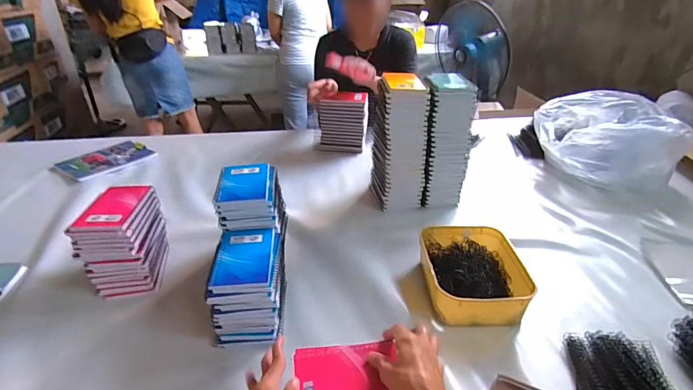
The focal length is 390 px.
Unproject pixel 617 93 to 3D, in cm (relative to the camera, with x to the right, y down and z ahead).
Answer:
(78.1, -29.2, 112.0)

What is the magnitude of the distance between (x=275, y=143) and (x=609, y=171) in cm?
93.4

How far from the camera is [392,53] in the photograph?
1478 millimetres

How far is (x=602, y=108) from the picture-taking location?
1.117 m

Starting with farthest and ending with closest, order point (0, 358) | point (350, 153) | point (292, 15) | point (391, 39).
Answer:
1. point (292, 15)
2. point (391, 39)
3. point (350, 153)
4. point (0, 358)

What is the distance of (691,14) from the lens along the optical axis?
1.510 metres

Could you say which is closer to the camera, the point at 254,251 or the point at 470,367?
the point at 470,367

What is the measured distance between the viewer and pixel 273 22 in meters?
2.456

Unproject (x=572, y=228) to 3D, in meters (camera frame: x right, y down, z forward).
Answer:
(0.500, 0.075, 0.859)

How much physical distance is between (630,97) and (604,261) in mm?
622

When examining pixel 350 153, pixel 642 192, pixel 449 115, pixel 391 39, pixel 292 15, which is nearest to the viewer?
pixel 449 115

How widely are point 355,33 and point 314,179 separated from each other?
0.696 metres

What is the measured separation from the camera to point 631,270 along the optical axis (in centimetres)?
71.5

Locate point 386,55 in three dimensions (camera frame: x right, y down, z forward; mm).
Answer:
(154, -536, 1490)

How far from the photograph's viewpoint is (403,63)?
4.793 feet

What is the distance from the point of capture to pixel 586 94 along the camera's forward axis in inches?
44.43

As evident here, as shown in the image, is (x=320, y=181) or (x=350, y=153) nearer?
(x=320, y=181)

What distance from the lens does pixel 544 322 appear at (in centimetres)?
63.3

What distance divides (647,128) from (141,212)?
115.2cm

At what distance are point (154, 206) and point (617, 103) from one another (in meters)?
1.220

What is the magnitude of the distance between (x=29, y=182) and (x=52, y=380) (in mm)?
739

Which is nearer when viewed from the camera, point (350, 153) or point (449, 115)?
point (449, 115)

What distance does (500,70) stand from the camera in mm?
2093
